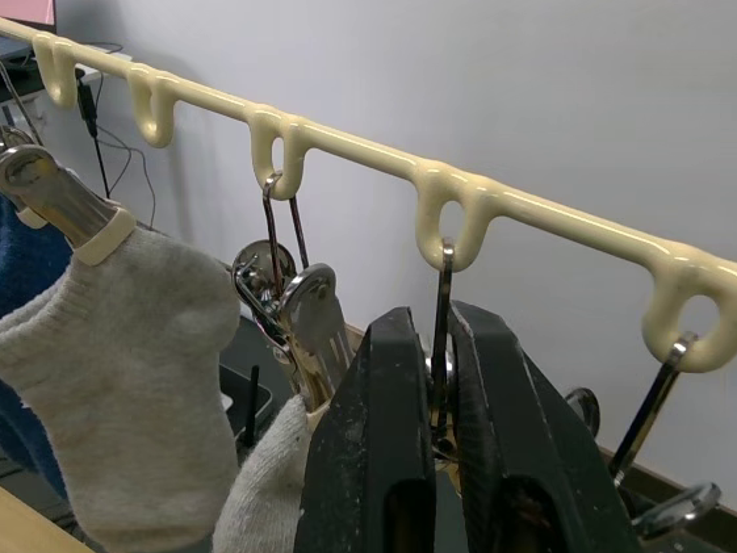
Which is closest to the camera between the point at (717, 7) and the point at (457, 392)? point at (457, 392)
What's the straight distance from the point at (448, 384) over to the point at (381, 323)? Measure in mm. Digits only. 16
What is the depth value of the point at (665, 309)? Measure in mm. Digits only. 104
